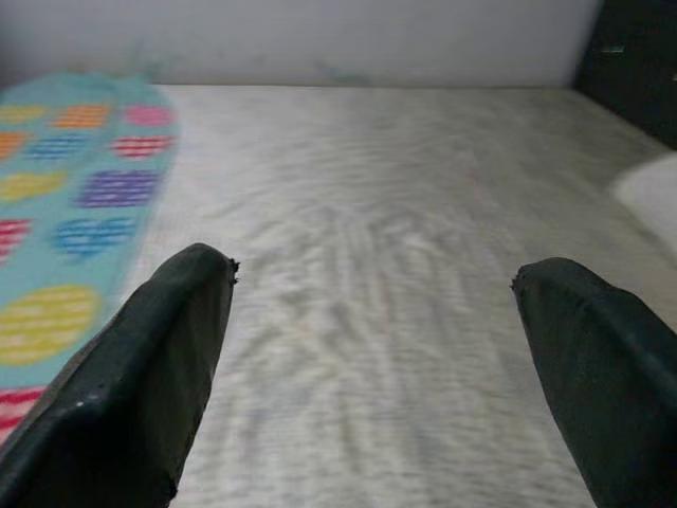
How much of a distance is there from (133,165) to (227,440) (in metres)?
0.656

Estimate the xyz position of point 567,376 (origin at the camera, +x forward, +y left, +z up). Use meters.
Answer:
(0.083, -0.044, -0.025)

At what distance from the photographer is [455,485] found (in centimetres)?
42.8

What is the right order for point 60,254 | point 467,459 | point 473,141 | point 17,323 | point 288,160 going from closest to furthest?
point 467,459, point 17,323, point 60,254, point 288,160, point 473,141

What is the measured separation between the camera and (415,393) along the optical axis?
50.8cm

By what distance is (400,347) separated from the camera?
0.561 metres

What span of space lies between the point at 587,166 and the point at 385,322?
2.361 feet

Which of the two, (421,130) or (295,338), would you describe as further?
(421,130)

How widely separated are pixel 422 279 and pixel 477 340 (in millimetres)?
129

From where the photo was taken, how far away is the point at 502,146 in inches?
41.91

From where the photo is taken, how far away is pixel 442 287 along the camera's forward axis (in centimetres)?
65.4

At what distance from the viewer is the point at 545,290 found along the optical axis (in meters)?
0.092

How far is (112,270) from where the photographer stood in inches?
25.54

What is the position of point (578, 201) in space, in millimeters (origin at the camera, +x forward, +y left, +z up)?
(881, -490, 95)

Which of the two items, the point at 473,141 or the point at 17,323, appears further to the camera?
the point at 473,141

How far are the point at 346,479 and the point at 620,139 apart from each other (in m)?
1.138

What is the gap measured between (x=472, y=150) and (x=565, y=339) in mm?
1022

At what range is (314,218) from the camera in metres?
0.783

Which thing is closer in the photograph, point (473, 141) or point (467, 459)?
point (467, 459)

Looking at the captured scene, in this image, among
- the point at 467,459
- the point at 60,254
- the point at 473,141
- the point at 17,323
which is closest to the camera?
the point at 467,459

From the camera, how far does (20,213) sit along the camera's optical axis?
0.747 m

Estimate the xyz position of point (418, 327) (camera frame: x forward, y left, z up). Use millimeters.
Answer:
(588, -108, -109)

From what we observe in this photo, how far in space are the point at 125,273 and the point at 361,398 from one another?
40.0cm
